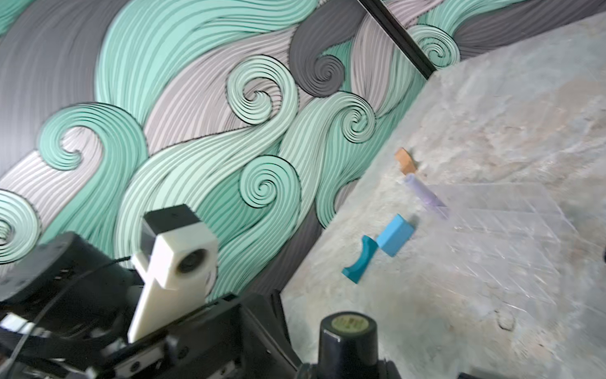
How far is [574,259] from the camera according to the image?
0.21 meters

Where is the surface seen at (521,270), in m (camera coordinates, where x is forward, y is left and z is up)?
(0.243, -0.209, -0.073)

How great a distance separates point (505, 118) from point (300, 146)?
1.529 feet

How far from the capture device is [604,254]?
19.5 centimetres

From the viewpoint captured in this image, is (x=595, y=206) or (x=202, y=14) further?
(x=202, y=14)

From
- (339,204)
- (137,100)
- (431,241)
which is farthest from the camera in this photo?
(339,204)

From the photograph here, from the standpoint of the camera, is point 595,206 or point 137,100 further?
point 137,100

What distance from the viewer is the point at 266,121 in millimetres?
685

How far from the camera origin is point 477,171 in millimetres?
342

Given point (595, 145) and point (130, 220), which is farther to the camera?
point (130, 220)

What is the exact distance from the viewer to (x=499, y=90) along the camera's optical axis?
14.83 inches

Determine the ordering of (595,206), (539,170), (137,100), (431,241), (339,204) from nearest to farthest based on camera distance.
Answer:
1. (595,206)
2. (539,170)
3. (431,241)
4. (137,100)
5. (339,204)

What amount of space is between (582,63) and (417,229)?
0.28 meters

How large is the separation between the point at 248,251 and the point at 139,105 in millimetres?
379

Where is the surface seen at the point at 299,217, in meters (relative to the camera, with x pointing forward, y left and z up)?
(0.741, 0.003, -0.066)

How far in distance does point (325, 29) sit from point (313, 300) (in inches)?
23.34

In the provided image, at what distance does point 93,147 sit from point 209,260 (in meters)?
0.55

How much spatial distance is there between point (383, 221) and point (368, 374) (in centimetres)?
39.9

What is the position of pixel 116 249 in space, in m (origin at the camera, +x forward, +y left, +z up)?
(0.646, 0.376, -0.111)

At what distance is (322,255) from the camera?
58.7 centimetres

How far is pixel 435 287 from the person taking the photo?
313 millimetres

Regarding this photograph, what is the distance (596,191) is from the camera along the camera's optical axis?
21.7cm

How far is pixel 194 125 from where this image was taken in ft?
2.13
